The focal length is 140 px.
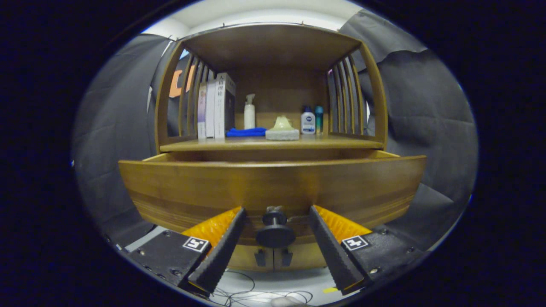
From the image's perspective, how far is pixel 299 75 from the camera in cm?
52.7

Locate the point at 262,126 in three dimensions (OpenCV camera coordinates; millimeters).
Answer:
(-61, -140, 573)

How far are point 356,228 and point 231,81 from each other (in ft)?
1.962

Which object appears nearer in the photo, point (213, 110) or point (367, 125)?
point (213, 110)

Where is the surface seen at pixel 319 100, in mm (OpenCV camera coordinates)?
(195, -288, 557)

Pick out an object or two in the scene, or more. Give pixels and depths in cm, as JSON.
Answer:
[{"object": "knob", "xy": [275, 232], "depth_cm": 10.1}, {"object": "countertop", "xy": [273, 144], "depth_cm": 24.8}, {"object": "drawer", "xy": [273, 187], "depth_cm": 13.5}]

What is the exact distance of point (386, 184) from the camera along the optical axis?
0.472 feet

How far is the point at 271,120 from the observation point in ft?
1.869

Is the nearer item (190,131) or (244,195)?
(244,195)

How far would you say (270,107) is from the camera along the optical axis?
21.91 inches

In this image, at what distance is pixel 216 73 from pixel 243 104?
0.799 ft

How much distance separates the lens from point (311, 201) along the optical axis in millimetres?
142

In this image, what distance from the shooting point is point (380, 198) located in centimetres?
15.0

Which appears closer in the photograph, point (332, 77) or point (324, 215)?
point (324, 215)

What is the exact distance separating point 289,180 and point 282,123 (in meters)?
0.198

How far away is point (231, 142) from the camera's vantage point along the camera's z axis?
10.82 inches

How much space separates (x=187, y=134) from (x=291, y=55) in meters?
0.502

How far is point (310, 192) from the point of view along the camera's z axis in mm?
139
